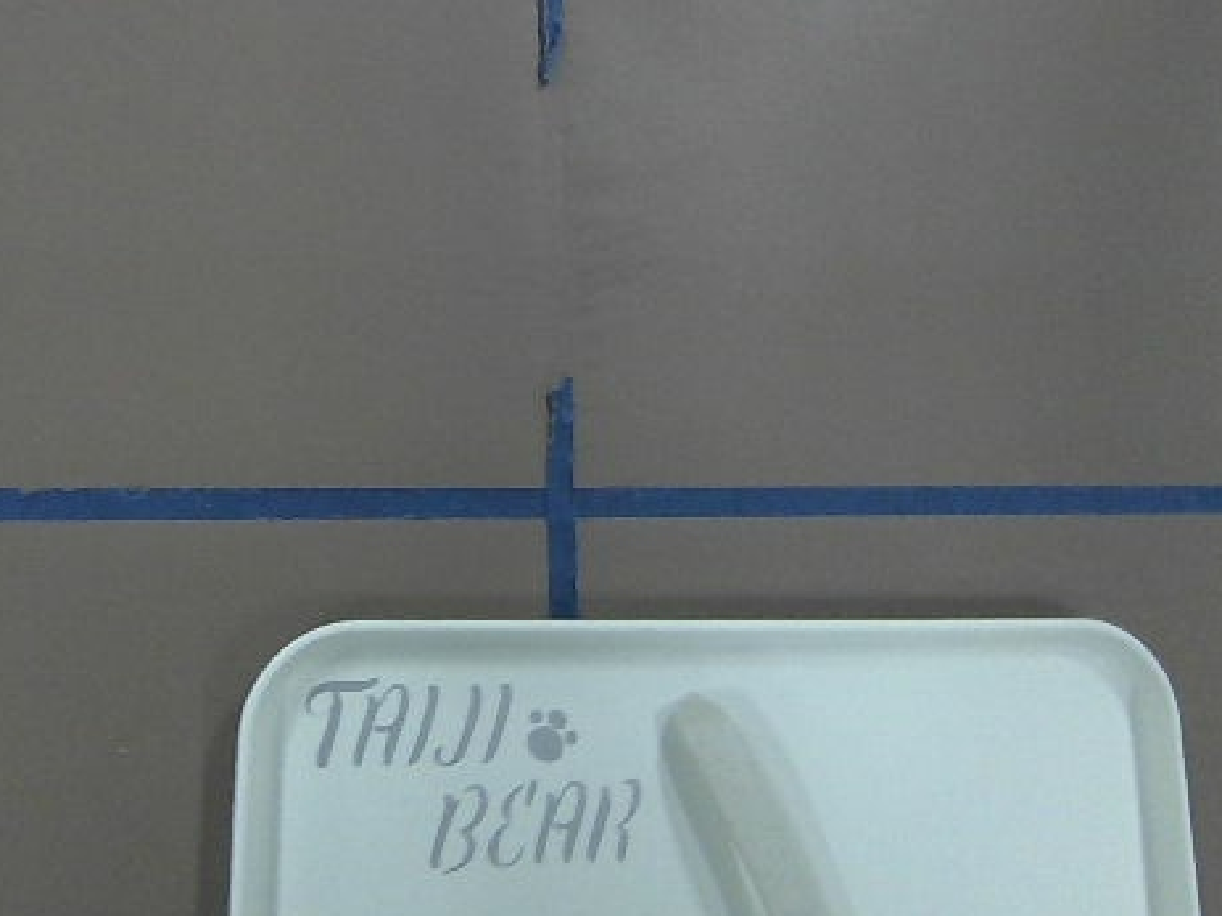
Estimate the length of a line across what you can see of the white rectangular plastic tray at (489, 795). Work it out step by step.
True size ≈ 30.8 cm
Edge pixels: (238, 794), (1186, 794)
Size in pixels = 1186 - 238 = 948 px
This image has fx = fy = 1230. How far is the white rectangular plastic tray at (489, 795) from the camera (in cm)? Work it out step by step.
Distance from the camera = focal length × true size / size in pixels = 1230 × 30.8 / 948 = 40.0 cm
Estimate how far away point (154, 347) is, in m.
0.387
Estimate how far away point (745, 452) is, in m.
0.413
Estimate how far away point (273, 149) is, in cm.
40.8
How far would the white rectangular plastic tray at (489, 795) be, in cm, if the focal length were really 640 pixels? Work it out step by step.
Distance from the camera = focal length × true size / size in pixels = 640 × 30.8 / 948 = 20.8 cm
